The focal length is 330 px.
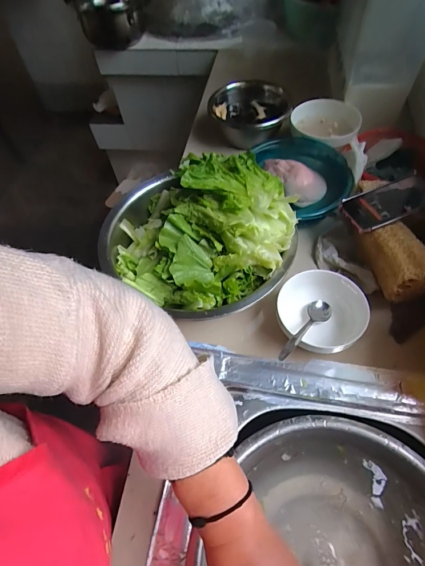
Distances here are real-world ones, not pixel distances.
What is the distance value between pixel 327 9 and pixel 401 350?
44.32 inches

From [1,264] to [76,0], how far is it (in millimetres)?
1453

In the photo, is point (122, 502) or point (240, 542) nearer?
point (240, 542)

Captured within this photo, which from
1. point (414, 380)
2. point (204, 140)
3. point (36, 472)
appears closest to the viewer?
point (36, 472)

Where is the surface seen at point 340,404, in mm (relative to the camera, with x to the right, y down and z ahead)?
(185, 177, 481)

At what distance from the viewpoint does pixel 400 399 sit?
1.563 feet

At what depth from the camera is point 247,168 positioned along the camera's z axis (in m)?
0.569

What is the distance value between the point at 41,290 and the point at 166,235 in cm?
32.4

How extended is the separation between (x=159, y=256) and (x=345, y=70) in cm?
69.7

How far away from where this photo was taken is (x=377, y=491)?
437 millimetres

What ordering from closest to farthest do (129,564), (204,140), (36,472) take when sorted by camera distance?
(36,472) < (129,564) < (204,140)

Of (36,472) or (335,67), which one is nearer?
(36,472)

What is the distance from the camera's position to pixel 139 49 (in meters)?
1.193

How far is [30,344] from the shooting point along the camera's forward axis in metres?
0.201

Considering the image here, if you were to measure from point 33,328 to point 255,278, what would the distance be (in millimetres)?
356

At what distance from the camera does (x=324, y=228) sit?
2.137ft

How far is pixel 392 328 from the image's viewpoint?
0.542m

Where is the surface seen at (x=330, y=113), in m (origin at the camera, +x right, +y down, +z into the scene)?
(0.281, -0.404, 0.790)

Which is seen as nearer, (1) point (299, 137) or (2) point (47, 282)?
(2) point (47, 282)

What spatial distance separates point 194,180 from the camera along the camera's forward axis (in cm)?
49.4

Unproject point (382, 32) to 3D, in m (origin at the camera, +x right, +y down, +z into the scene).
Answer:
(0.361, -0.532, 0.704)

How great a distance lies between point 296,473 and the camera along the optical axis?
1.582 ft

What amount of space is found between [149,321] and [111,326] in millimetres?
34
